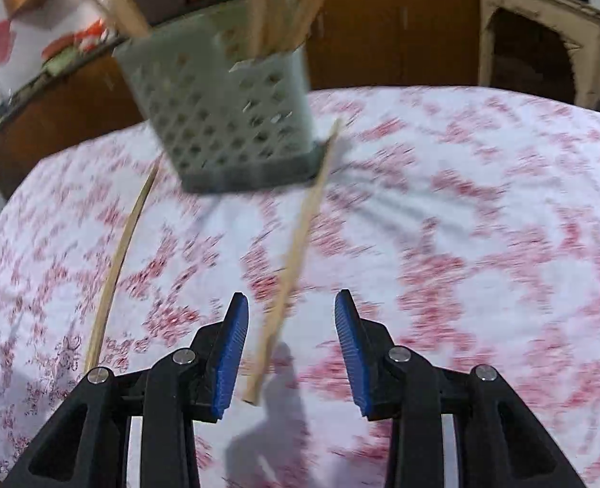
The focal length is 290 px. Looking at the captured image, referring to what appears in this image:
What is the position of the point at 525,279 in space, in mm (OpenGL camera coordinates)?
(144, -25, -147)

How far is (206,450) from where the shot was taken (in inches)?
4.79

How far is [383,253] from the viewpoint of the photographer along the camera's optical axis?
180 mm

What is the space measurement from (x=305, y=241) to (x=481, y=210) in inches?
5.23

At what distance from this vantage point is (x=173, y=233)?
0.223 m

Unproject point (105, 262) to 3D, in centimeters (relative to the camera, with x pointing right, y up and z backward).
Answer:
(-16.9, -1.9, -21.6)

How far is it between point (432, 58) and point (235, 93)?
4.477ft

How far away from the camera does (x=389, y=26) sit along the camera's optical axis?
0.993 m

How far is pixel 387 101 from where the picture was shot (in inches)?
11.84

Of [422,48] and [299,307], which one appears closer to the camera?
[299,307]

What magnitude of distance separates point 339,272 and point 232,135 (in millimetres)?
123

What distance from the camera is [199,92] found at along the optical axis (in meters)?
0.171

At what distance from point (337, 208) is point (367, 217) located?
0.92 inches

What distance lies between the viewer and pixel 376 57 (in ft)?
3.700

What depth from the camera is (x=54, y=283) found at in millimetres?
210

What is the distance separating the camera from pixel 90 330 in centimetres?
17.5

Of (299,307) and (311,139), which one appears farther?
(311,139)

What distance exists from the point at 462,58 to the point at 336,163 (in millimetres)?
1370

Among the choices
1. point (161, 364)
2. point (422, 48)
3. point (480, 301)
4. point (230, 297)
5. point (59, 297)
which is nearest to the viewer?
point (161, 364)

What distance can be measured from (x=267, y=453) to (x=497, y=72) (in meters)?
1.414

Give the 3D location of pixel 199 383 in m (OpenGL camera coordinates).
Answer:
(-0.028, -0.040, -0.073)

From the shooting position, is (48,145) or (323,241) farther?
(48,145)

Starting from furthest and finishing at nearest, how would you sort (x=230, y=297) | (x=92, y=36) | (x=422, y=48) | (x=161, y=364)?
(x=92, y=36) → (x=422, y=48) → (x=230, y=297) → (x=161, y=364)
